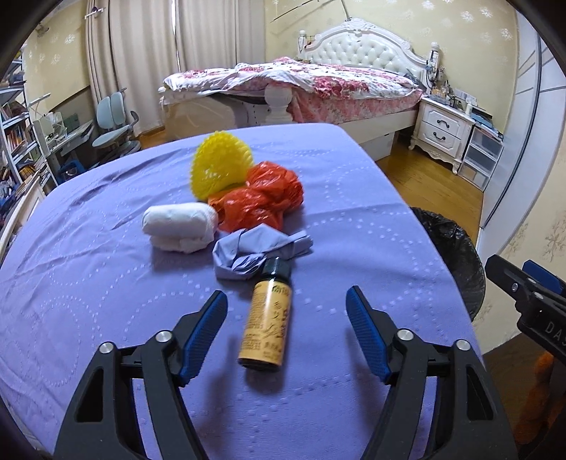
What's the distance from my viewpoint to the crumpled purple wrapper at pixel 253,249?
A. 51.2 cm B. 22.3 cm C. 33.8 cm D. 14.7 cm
D
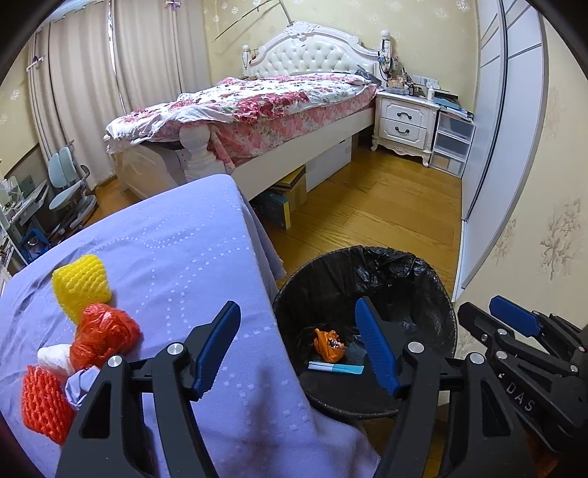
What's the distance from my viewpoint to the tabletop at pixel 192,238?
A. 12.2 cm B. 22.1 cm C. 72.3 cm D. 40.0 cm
B
